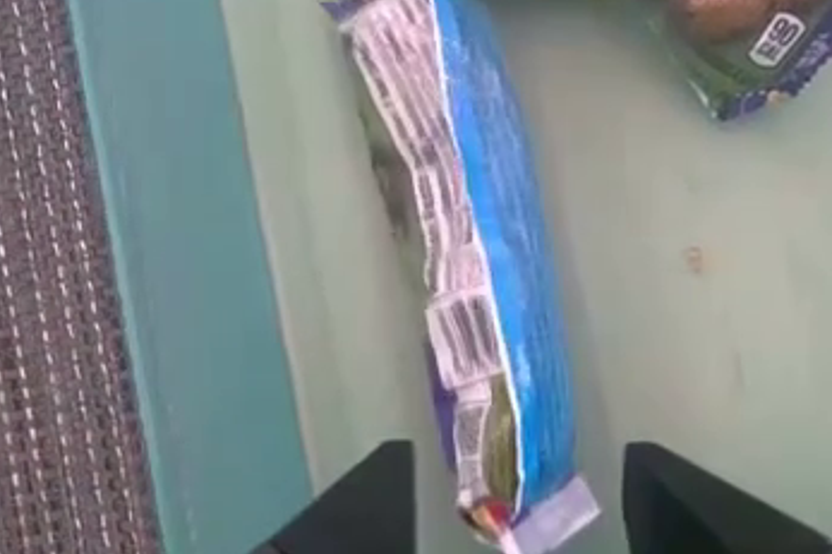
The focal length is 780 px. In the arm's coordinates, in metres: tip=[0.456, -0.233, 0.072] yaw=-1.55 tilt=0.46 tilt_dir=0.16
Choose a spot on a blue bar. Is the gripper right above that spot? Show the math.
Blue bar: pixel (483, 262)
Spot straight below the gripper: (501, 466)
Gap right in the picture ≈ -0.003 m
Gap up in the picture ≈ 0.040 m
Picture right, in the arm's axes = (cos(yaw), sin(yaw)) = (cos(-1.55), sin(-1.55)) = (0.021, -1.000)
Picture up, in the arm's axes = (-sin(yaw), cos(yaw)) = (1.000, 0.021)
Move = gap right × picture right + gap up × picture up = -0.003 × (0.021, -1.000) + 0.040 × (1.000, 0.021) = (0.040, 0.004) m
Goal = tip + move = (0.456, -0.233) + (0.040, 0.004) = (0.496, -0.229) m
Distance to move = √(0.040² + 0.004²) = 0.040 m
Lined up (within 0.02 m)? 0.040 ≥ 0.02, so no
